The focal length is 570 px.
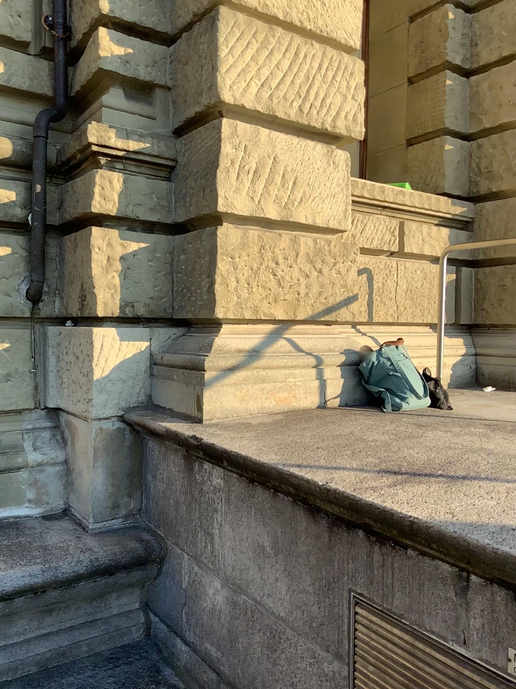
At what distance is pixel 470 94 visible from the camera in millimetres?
4531

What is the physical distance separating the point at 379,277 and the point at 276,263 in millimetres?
1284

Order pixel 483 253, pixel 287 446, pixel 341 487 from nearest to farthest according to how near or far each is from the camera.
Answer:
1. pixel 341 487
2. pixel 287 446
3. pixel 483 253

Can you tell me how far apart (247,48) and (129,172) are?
0.84 m

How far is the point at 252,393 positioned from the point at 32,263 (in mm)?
1440

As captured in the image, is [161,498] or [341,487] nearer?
[341,487]

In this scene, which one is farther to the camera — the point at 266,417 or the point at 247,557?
the point at 266,417

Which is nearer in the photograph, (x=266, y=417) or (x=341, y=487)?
(x=341, y=487)

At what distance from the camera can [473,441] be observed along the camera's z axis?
209 centimetres

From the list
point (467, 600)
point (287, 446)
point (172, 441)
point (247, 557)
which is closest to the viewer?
point (467, 600)

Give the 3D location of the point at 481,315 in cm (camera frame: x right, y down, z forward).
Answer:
(177, -17, 451)

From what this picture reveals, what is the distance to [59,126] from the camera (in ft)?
10.6

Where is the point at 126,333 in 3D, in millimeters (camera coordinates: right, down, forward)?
(-662, -16, 2889)

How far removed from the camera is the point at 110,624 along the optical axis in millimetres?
2789

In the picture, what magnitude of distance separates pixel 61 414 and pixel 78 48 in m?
2.02

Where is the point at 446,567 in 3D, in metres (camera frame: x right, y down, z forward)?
(0.48, 0.59, 1.45)

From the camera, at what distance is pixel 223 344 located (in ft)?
8.86

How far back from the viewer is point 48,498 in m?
3.06

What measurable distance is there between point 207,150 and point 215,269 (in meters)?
0.64

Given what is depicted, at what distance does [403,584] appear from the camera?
5.13ft

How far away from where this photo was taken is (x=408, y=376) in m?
3.03

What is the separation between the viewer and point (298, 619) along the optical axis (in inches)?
76.9

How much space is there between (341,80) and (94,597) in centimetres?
296
